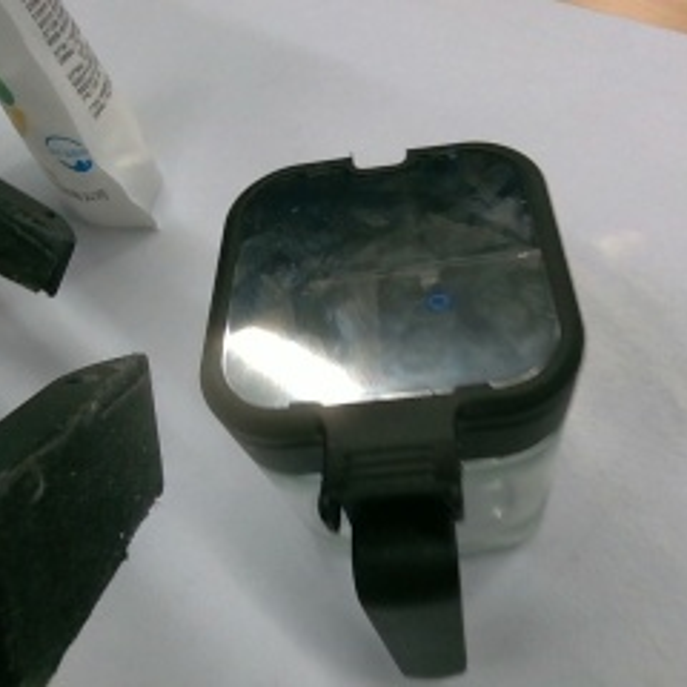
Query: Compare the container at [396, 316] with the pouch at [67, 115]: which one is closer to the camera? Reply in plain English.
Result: In the comparison between the container at [396, 316] and the pouch at [67, 115], the closer to the camera is the container.
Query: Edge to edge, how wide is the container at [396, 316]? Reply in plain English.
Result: For the container at [396, 316], the width is 6.9 cm.
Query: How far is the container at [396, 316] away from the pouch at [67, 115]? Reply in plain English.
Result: The pouch at [67, 115] lies at a distance from the container at [396, 316] of about 18.0 cm.
